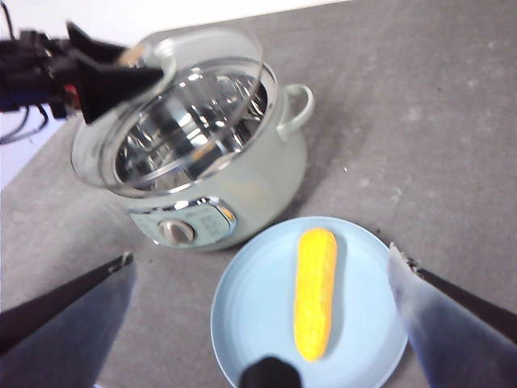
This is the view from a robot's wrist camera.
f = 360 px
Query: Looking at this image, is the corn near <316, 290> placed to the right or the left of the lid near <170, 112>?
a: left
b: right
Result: b
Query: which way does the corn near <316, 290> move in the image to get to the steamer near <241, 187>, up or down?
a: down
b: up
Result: b
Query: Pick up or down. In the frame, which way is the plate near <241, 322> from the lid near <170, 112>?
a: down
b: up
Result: a
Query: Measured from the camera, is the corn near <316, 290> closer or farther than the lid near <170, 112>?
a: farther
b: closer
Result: b
